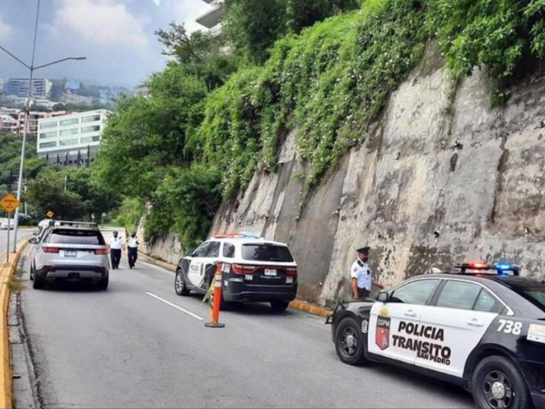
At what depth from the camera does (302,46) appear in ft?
66.8

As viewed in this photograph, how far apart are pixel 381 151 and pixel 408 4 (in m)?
3.89

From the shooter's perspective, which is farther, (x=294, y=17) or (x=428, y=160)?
(x=294, y=17)

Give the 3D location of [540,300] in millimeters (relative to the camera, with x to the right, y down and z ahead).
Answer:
(2933, 1050, 5961)

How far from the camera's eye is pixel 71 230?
1516cm

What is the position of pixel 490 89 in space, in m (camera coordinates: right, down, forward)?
(4.53, -2.39, 11.32)

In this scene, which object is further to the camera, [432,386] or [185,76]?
[185,76]

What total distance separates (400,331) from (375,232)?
655 cm

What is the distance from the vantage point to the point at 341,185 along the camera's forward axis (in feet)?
51.6

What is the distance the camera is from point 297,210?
17826 millimetres

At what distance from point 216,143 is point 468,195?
16.9 meters

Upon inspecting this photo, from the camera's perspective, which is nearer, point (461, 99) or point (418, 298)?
point (418, 298)

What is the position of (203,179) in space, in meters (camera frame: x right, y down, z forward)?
(-3.16, -1.17, 25.10)

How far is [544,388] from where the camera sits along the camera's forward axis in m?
5.31

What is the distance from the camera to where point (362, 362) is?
26.0ft

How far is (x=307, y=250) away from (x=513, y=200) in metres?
7.36

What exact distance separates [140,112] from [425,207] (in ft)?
70.4

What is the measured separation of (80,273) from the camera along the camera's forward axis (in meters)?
14.7

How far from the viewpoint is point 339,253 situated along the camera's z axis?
14714mm

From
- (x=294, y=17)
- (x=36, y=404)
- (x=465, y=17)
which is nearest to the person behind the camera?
(x=36, y=404)

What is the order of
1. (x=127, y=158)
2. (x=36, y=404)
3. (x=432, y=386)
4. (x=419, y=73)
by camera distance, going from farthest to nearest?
(x=127, y=158) → (x=419, y=73) → (x=432, y=386) → (x=36, y=404)

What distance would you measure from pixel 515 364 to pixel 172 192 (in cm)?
2053

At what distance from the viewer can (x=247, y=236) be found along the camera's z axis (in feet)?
45.7
